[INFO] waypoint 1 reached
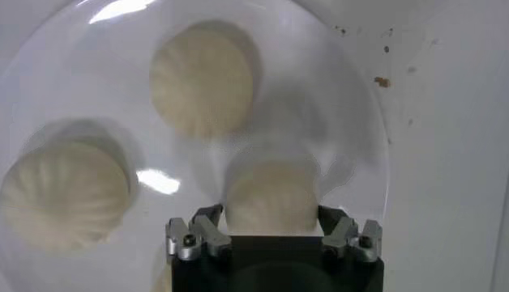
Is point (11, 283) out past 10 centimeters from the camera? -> yes
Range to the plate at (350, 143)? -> 23.4 centimeters
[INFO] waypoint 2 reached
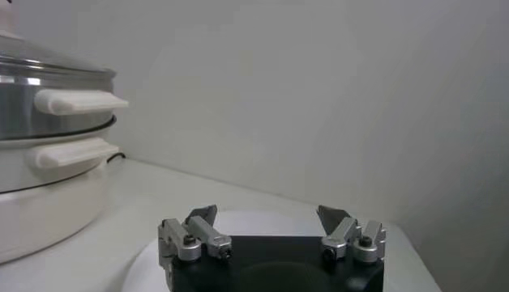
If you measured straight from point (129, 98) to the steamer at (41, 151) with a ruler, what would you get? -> 39.2 centimeters
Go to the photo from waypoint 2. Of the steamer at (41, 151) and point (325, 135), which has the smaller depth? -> the steamer at (41, 151)
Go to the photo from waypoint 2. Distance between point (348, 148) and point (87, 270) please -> 48.2 centimeters
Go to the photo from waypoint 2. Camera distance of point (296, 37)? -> 52.9 centimeters
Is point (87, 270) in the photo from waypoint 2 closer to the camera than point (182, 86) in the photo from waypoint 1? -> no
